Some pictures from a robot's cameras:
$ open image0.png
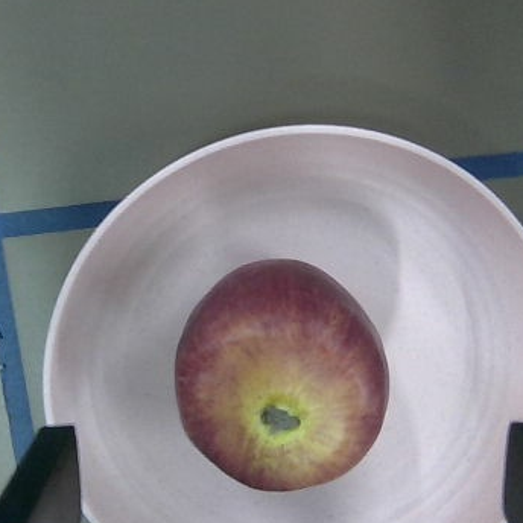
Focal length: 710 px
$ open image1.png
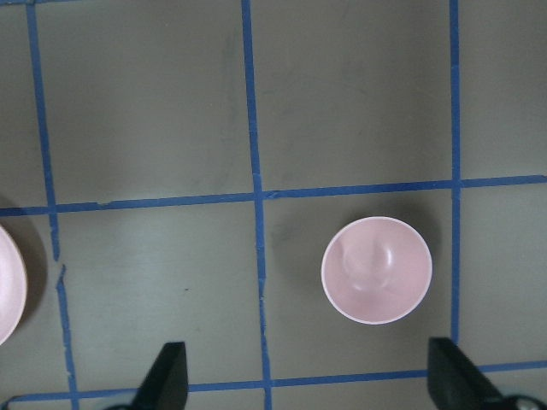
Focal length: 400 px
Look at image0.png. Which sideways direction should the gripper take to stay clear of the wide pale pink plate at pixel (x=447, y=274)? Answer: left
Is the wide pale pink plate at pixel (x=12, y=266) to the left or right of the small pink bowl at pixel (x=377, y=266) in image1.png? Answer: left
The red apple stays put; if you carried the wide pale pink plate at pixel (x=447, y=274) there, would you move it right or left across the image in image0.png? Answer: left
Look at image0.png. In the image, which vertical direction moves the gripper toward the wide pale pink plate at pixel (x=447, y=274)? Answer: up
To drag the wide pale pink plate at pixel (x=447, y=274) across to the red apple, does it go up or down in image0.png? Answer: down
